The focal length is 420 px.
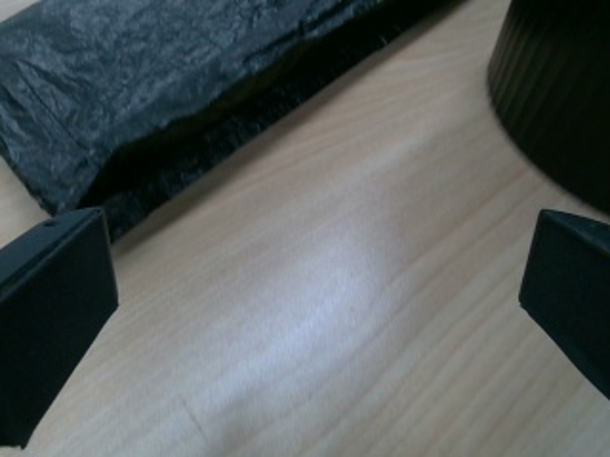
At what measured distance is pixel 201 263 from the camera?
0.190 meters

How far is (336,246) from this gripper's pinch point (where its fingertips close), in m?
0.088

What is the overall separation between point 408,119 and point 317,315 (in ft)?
0.416

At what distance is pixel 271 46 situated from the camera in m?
0.222

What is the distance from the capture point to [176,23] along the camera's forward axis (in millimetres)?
274

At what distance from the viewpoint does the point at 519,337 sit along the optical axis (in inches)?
6.72

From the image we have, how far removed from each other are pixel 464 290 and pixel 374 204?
5.7 cm

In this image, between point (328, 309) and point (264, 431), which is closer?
point (264, 431)

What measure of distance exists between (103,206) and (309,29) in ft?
0.485

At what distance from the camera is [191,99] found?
0.668 feet

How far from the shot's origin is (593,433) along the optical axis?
0.153 m

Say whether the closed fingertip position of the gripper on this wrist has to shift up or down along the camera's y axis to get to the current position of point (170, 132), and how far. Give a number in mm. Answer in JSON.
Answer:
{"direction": "up", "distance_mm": 42}

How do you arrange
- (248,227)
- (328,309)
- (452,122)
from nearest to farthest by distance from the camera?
(328,309), (248,227), (452,122)

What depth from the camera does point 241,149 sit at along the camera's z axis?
226 millimetres

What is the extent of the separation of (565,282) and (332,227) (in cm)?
12.7

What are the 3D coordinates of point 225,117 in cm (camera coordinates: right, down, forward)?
(-4.4, -6.1, 22.6)

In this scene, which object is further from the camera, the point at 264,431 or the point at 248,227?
the point at 248,227

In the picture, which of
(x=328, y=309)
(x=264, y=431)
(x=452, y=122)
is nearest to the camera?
(x=264, y=431)

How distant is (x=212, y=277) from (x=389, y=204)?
0.302 feet

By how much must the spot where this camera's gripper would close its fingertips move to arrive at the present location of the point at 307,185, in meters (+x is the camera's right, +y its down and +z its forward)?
(0.000, -0.017, 0.105)

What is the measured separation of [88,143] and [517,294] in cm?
22.3

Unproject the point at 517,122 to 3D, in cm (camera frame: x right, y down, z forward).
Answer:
(11.1, -5.5, 21.8)

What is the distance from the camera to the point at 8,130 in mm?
215

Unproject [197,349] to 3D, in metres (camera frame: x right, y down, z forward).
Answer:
(-0.045, 0.050, 0.170)

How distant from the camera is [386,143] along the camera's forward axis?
226mm

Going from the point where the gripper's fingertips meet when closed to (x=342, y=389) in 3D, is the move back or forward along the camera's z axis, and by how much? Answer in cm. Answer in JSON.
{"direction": "forward", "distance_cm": 5.3}

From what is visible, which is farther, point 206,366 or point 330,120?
point 330,120
